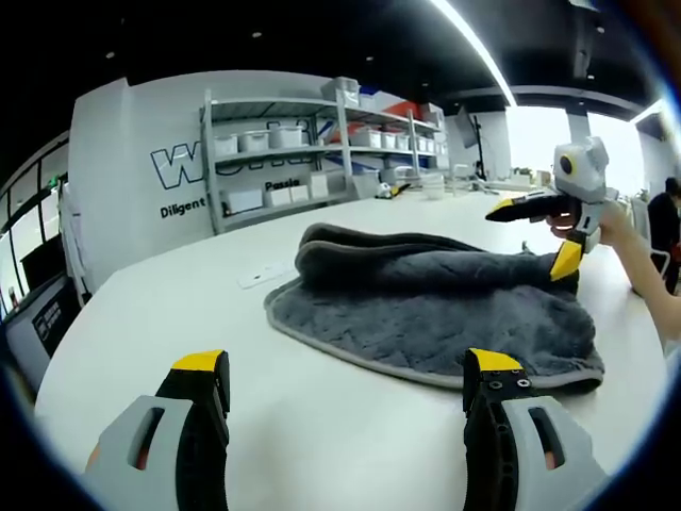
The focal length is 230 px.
farther-by point (267, 180) vs point (350, 237) (m):
2.25
the white table at (160, 309) → point (350, 237) length (m):
0.32
the white table at (160, 309) depth value (m):
0.26
farther item, point (265, 71) vs point (277, 364):
point (265, 71)
